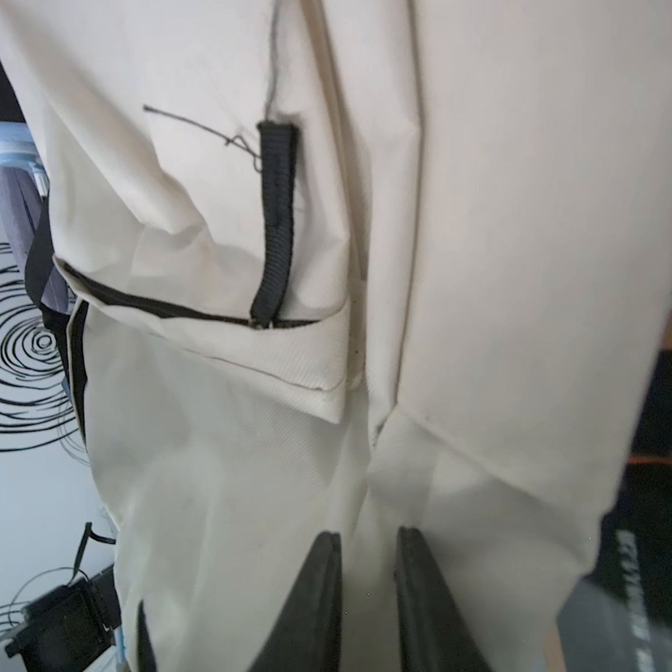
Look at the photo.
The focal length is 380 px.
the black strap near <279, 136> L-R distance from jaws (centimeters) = 2.1 to the left
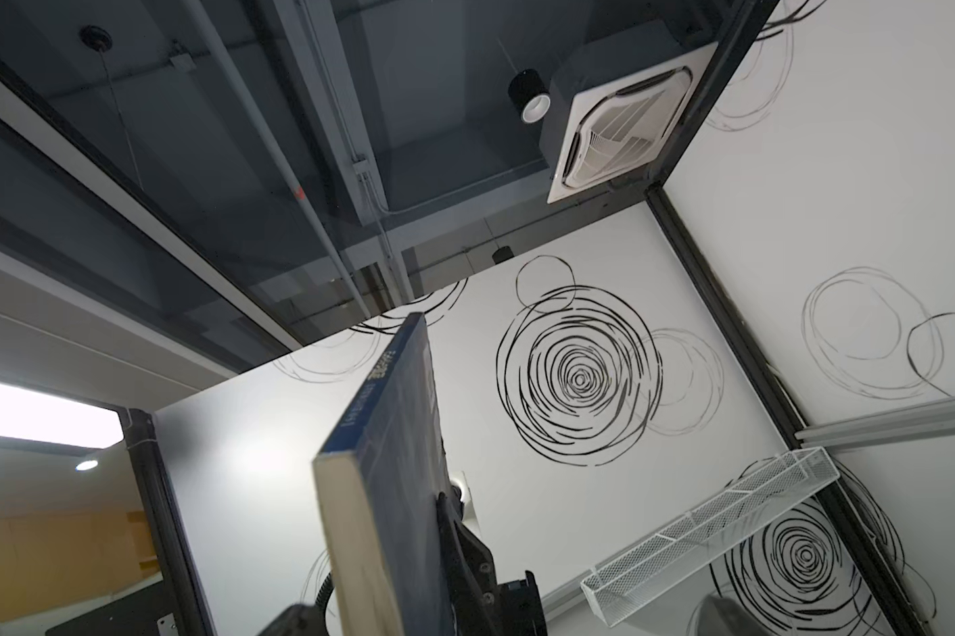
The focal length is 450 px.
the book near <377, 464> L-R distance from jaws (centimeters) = 3.4 to the left
